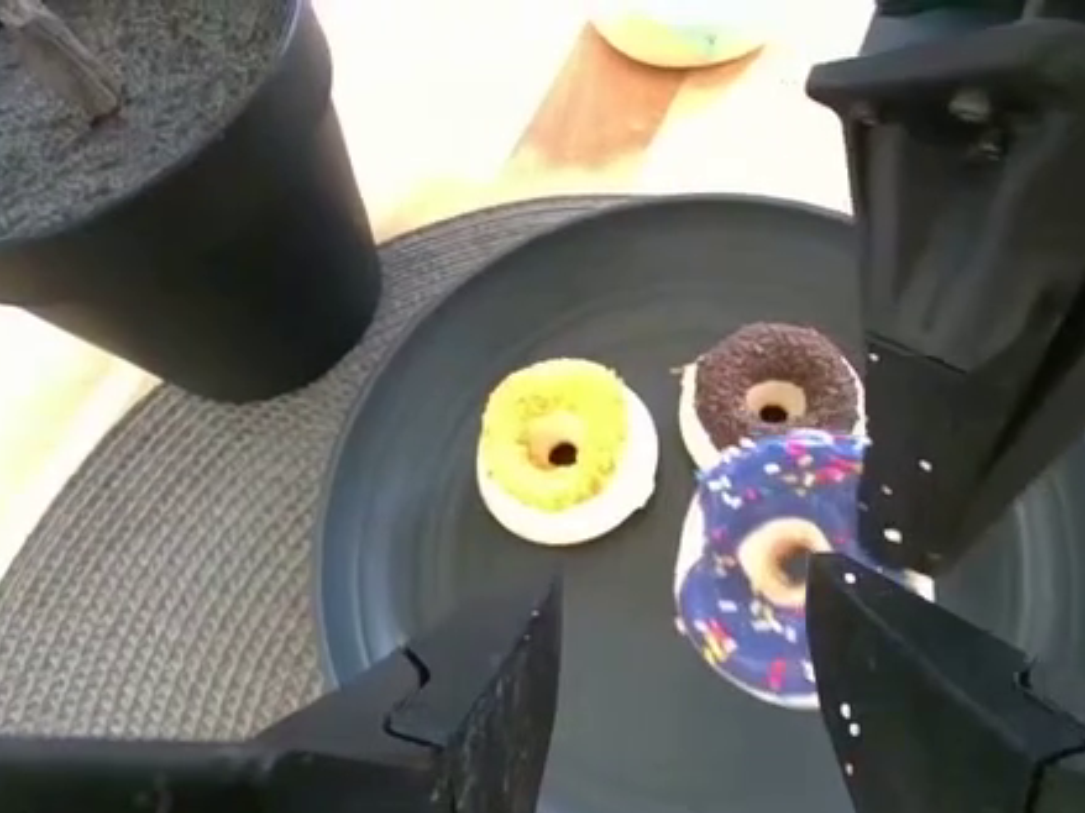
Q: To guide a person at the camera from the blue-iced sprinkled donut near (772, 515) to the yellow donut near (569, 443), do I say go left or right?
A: left
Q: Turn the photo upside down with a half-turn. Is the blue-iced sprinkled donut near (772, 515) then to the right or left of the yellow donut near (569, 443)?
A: left
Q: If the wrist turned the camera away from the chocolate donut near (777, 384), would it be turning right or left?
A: left
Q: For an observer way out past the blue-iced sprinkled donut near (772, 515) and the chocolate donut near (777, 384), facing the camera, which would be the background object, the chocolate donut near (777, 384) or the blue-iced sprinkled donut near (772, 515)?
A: the blue-iced sprinkled donut
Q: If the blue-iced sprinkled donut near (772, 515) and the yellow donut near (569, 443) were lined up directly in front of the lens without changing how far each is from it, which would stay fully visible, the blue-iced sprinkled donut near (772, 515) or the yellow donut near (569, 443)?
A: the blue-iced sprinkled donut
